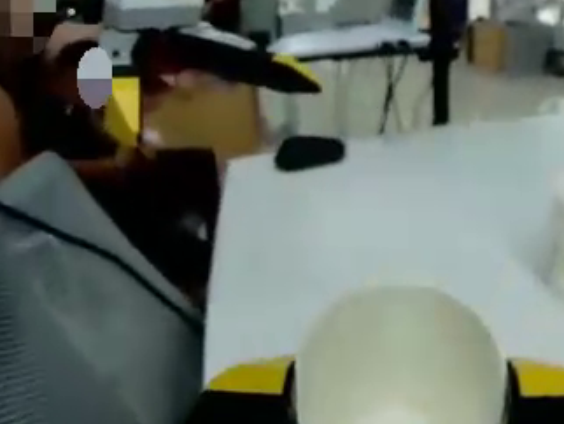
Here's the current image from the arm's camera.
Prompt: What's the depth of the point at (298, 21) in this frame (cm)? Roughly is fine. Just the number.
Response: 533

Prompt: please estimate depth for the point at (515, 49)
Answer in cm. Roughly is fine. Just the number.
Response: 384

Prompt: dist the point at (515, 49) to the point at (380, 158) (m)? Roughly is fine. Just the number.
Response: 4.87

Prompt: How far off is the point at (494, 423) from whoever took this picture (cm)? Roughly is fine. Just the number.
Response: 7

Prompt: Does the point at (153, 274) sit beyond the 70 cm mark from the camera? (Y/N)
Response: N

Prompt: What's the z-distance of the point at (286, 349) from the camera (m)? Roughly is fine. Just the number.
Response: 0.24

